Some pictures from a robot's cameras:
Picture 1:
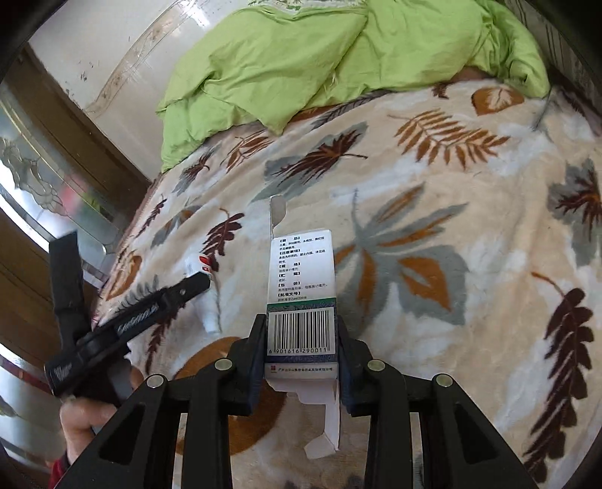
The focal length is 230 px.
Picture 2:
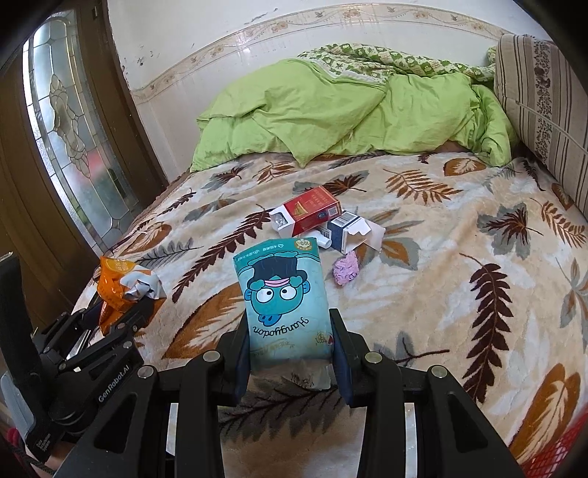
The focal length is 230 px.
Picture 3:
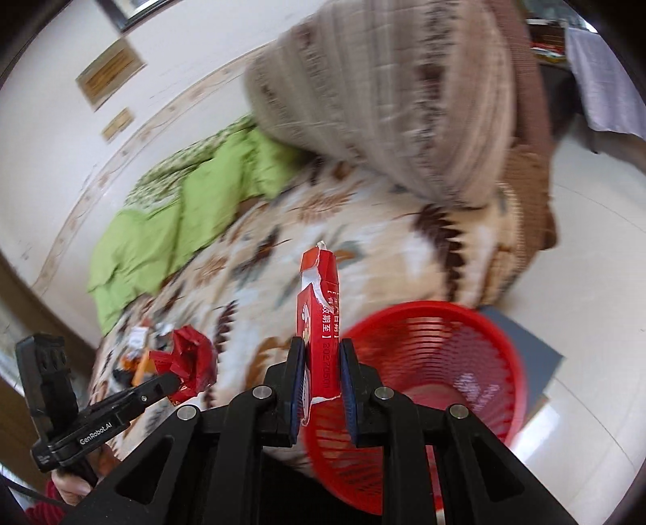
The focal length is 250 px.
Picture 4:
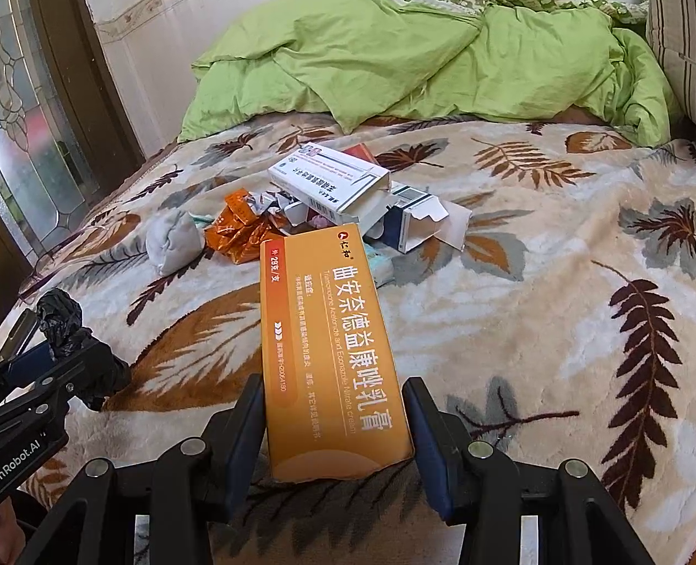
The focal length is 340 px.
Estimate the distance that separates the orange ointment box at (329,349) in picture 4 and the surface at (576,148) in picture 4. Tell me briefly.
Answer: Roughly 47.3 centimetres in a straight line.
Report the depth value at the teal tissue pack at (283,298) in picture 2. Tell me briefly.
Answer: Somewhere near 10.4 centimetres.
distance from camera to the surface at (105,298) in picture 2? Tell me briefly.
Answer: Roughly 13.8 centimetres.
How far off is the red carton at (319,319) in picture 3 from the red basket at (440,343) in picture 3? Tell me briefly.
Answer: Roughly 20.7 centimetres in a straight line.
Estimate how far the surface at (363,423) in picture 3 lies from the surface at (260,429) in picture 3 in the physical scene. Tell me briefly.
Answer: Roughly 3.1 centimetres.
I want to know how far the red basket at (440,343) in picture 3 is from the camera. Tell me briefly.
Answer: Approximately 25.4 centimetres.
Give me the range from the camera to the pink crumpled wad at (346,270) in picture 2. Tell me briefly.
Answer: About 24.0 centimetres.
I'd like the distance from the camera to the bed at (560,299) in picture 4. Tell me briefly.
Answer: Maybe 19.3 centimetres.
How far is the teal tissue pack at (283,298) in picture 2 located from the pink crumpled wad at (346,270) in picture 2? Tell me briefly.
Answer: roughly 15.1 centimetres
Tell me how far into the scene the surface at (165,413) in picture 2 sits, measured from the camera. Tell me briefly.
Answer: 5.8 centimetres, roughly.
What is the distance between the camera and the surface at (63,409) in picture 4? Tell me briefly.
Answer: 10.8 centimetres or so.
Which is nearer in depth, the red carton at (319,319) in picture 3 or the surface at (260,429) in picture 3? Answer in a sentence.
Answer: The nearer one is the surface at (260,429) in picture 3.
